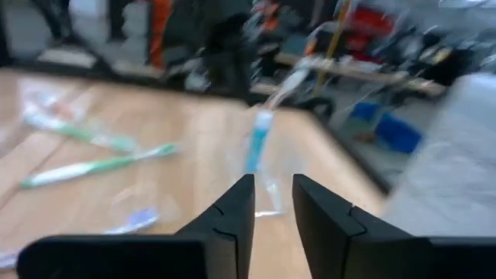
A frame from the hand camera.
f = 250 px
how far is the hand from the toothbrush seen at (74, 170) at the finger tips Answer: 297 mm
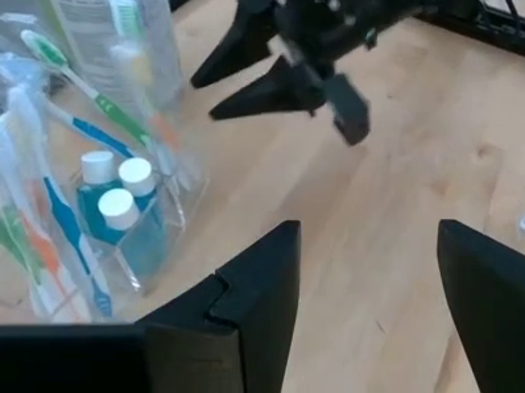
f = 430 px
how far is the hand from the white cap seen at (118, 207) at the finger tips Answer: 240 mm
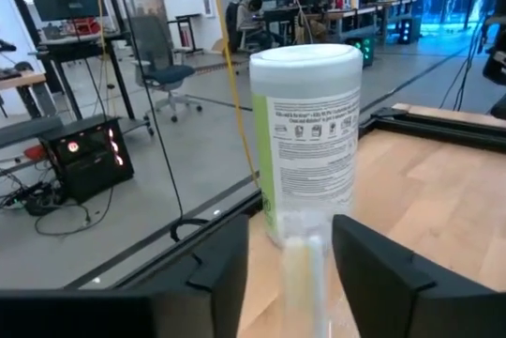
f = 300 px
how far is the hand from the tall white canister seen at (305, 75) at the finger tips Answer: 172 mm
